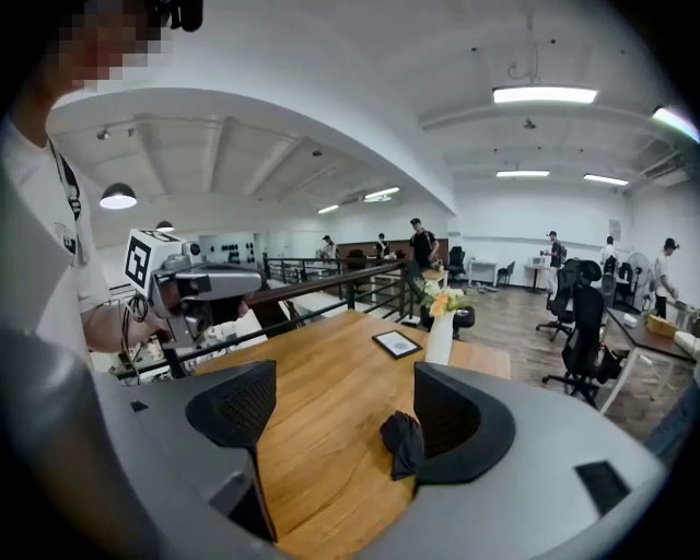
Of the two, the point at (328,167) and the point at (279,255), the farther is the point at (279,255).
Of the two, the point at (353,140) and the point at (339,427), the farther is the point at (353,140).
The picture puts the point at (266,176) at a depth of 4.0 metres.
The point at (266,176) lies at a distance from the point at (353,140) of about 4.1 metres.
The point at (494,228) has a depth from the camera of 3.8 metres.
